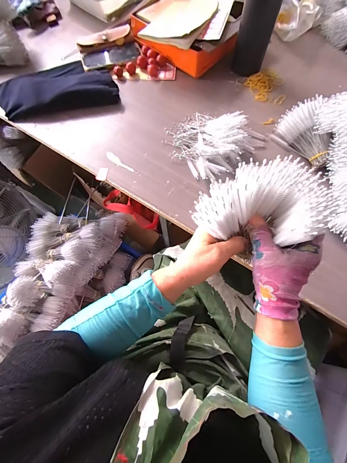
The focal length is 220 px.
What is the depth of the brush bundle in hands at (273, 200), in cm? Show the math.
Opposite edges: (199, 195), (330, 209)
Real size: about 15.7 cm
Size in pixels = sqrt((330 - 199)^2 + (209 - 195)^2) = 132 px
Depth = focal length * real size / size in pixels = 220 * 15.7 / 132 = 26.2 cm
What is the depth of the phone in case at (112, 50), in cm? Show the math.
Opposite edges: (81, 61), (137, 44)
Real size: about 16.1 cm
Size in pixels = sqrt((137 - 81)^2 + (61 - 44)^2) = 59 px
Depth = focal length * real size / size in pixels = 220 * 16.1 / 59 = 60.0 cm
